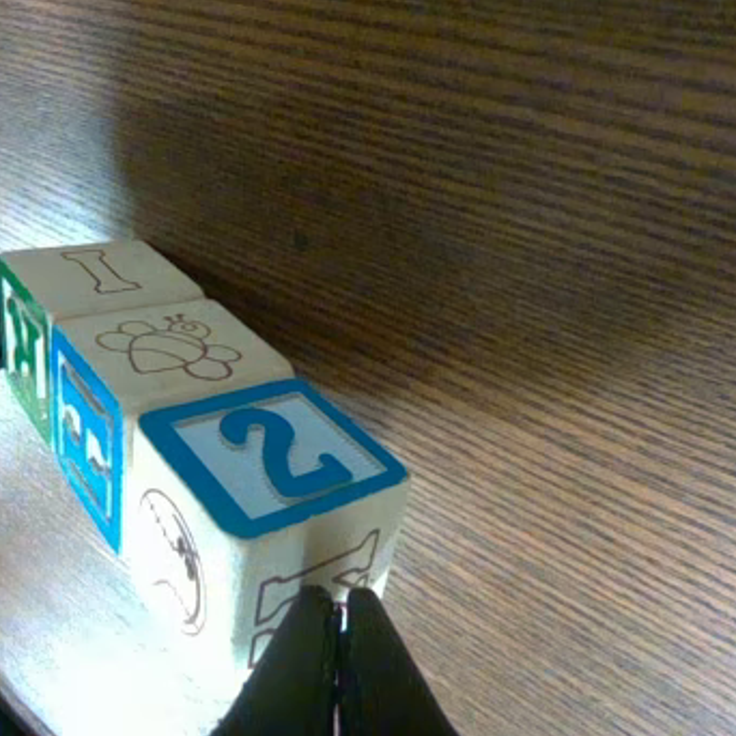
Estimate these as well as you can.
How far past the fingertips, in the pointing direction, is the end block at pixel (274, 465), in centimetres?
1.0 cm

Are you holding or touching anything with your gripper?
Your gripper tips are right by the nearest block, but it isn't clear whether they are touching it.

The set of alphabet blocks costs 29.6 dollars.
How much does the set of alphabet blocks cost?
The set of alphabet blocks costs 29.6 dollars.

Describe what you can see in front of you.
A row of light-coloured toy blocks with letters, a number and line drawings sits on a dark wood-grain surface. The tips of your dark gripper show at the bottom of the view, next to the nearest block. Bright light shines on the surface at the left, while the blocks cast a shadow to the other side.

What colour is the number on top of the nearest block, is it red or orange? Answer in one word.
Blue

